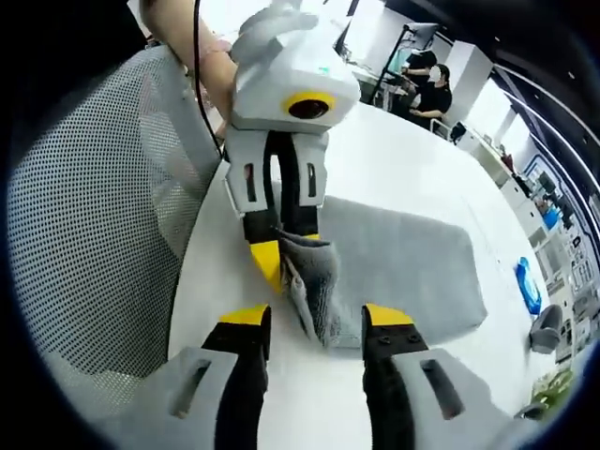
Camera distance of the spot at pixel (411, 252)?
Approx. 9.5 inches.
Camera distance of the towel at pixel (394, 262)?
Approx. 8.8 inches.
Camera distance of the spot at pixel (442, 206)?
Approx. 13.6 inches.
Camera distance of the spot at pixel (322, 58)?
Approx. 3.2 inches.
Camera distance of the spot at pixel (309, 296)?
Approx. 5.4 inches.
Camera distance of the spot at pixel (147, 165)?
Approx. 5.7 inches.
what depth is the spot at pixel (262, 335) at
Approx. 3.1 inches.
What's the distance to the spot at pixel (208, 267) from the camera position?
Approx. 6.7 inches.
